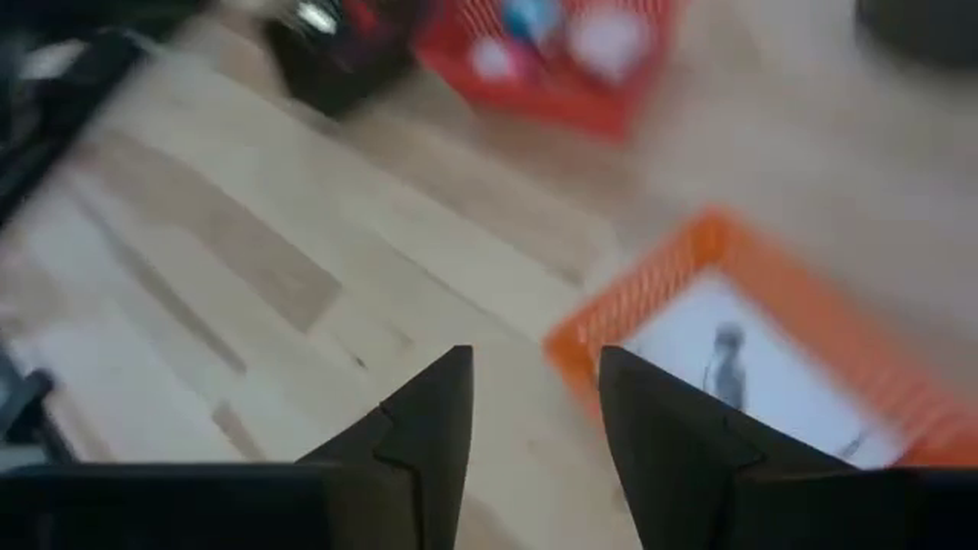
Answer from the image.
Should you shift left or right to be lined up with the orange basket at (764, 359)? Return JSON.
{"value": "right"}
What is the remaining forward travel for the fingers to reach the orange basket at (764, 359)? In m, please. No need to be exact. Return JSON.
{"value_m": 0.13}
